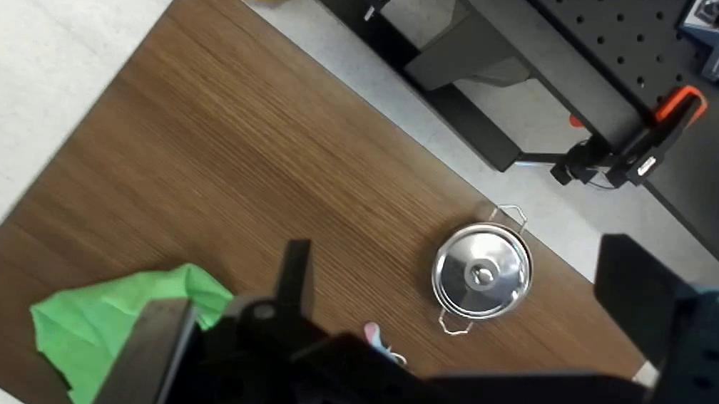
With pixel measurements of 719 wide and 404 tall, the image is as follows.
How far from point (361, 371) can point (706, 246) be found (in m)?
0.549

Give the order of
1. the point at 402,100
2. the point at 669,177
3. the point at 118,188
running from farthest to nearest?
the point at 402,100
the point at 118,188
the point at 669,177

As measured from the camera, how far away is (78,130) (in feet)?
1.772

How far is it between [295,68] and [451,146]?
83.7cm

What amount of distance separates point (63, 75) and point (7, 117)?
16.7 cm

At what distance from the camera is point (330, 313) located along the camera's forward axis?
57.9cm

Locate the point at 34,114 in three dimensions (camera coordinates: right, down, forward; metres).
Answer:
(-0.781, -0.211, 1.277)

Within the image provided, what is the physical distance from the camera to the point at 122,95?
53.9 cm

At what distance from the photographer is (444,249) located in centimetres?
55.8

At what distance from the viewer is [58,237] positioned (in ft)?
1.819

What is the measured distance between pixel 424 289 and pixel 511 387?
1.622ft

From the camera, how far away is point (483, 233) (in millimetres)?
558

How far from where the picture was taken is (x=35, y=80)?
126.7cm

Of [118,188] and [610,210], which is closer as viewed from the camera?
[118,188]

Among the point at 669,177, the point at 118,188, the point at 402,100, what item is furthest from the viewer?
the point at 402,100

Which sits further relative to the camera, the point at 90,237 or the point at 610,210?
the point at 610,210

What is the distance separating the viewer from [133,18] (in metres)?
1.263

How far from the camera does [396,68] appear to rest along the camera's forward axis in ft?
4.155

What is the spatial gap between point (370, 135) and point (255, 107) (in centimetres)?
12.4

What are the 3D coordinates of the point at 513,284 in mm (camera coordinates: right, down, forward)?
(166, 90, 563)

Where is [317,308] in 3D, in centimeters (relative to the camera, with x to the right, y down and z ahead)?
(-4.7, 11.7, 57.8)

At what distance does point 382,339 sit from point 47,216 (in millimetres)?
378
